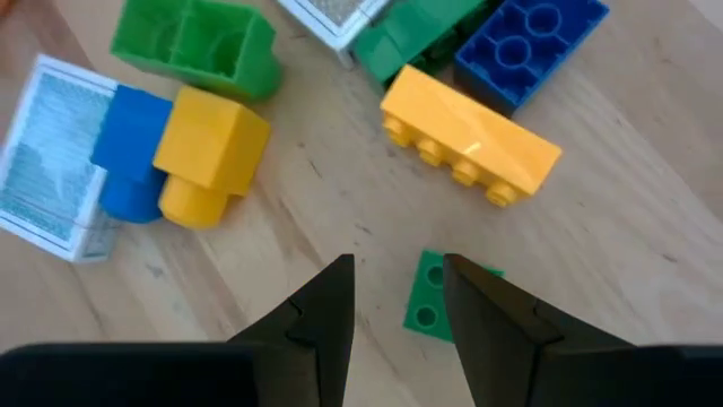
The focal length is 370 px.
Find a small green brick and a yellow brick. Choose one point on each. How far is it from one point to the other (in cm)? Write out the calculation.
Small green brick: pixel (433, 297), depth ≈ 13.8 cm
Yellow brick: pixel (469, 130), depth ≈ 12.9 cm
Gap across the image ≈ 6.3 cm
Depth gap = 13.8 - 12.9 = 0.9 cm
Total distance = sqrt(gap across the image^2 + depth gap^2) = sqrt(6.3^2 + 0.9^2) = 6.4 cm
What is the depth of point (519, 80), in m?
0.139
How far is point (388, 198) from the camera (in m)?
0.165
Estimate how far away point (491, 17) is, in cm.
13.8
